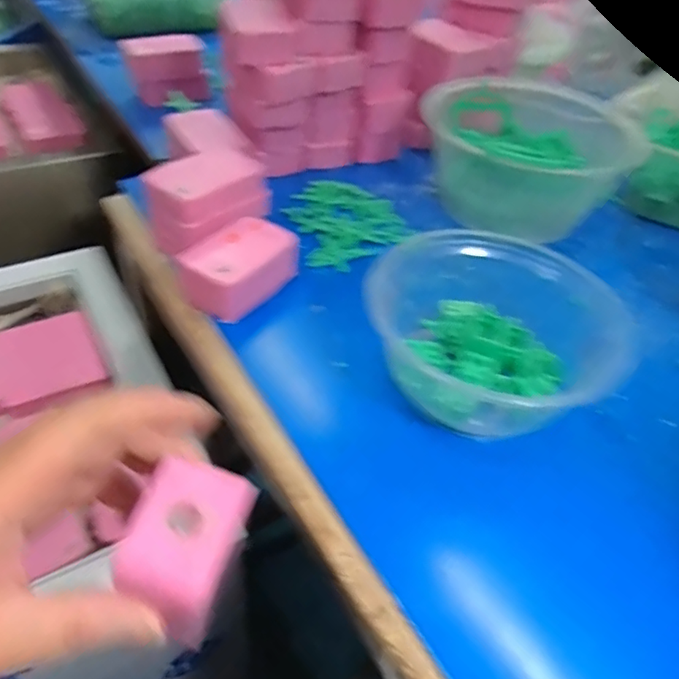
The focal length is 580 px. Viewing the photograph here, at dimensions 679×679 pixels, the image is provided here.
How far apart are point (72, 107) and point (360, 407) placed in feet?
2.352

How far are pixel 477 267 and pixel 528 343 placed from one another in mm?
59

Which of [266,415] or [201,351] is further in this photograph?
[201,351]

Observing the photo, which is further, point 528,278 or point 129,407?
point 528,278

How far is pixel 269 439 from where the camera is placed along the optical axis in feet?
1.017

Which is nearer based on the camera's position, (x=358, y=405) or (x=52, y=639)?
(x=52, y=639)

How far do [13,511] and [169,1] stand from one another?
0.718 m

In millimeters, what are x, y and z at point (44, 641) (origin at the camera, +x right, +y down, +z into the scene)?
(-91, 93, 178)

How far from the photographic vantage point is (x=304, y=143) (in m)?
0.493

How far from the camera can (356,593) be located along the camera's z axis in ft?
0.838

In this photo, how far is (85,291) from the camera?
63.9cm

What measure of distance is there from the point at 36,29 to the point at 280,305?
0.833m

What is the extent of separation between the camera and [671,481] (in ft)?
1.027

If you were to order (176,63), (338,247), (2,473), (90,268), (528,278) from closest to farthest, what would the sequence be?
1. (2,473)
2. (528,278)
3. (338,247)
4. (176,63)
5. (90,268)

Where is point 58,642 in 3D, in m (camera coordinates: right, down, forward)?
(-0.087, 0.094, 0.179)

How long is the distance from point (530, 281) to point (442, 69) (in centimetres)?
24.2

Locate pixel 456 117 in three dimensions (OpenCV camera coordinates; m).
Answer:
(0.101, -0.191, 0.498)

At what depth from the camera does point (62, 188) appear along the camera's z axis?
726 millimetres

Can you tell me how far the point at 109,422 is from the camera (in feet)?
0.640

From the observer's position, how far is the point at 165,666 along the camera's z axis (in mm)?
512

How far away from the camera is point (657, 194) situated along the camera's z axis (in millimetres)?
478

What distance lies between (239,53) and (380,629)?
0.380 m

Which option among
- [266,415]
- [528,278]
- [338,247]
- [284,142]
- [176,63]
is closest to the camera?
[266,415]
